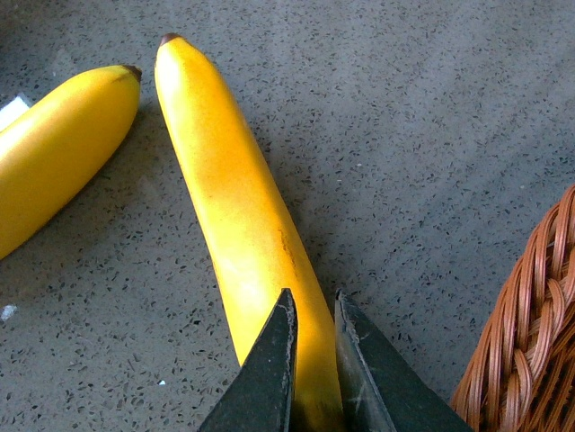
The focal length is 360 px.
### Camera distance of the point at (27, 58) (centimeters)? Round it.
22 centimeters.

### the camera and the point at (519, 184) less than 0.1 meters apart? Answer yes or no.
No.

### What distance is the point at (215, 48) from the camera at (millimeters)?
230 millimeters.

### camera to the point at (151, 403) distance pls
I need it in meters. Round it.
0.15 meters.

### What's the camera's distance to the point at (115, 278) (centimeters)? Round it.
17 centimeters.

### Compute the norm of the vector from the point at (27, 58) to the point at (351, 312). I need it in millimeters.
256 millimeters.

